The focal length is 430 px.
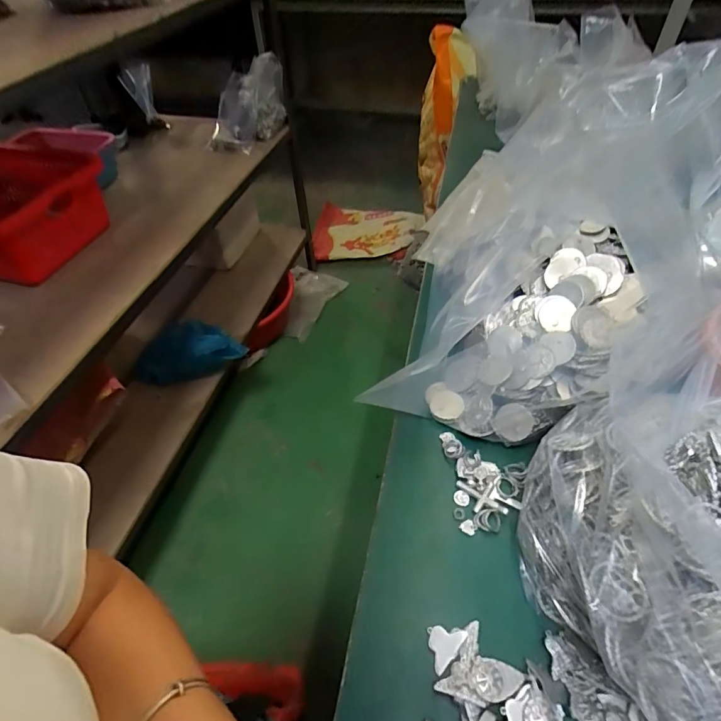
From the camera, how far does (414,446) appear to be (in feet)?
1.503

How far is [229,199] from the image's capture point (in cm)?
95.6

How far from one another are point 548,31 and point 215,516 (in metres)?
1.345

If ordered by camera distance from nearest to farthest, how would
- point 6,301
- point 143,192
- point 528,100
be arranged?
point 6,301
point 528,100
point 143,192

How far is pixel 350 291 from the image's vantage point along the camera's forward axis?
1.642 meters

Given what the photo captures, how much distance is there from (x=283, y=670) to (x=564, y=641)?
2.618 ft

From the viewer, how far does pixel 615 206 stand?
0.513 meters

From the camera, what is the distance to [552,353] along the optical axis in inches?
17.11

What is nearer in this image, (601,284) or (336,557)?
(601,284)

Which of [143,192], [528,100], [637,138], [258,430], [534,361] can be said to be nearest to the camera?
[534,361]

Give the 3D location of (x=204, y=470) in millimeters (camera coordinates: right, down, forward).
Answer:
(-425, 300, 1171)

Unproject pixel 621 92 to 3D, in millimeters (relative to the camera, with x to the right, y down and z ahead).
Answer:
(304, -312, 498)

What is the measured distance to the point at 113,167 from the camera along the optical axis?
109.1cm

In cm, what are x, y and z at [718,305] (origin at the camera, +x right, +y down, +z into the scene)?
(38.2, -5.9, 45.8)

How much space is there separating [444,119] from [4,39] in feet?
3.401

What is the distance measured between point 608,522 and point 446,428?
193 millimetres

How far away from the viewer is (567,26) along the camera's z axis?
35.59 inches

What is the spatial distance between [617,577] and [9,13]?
121.4 centimetres

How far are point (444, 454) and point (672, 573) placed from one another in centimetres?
21.0

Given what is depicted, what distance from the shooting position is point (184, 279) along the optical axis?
1.469m

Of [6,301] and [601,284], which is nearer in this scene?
[601,284]

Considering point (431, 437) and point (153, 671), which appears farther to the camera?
point (431, 437)

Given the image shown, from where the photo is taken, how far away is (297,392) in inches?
53.19
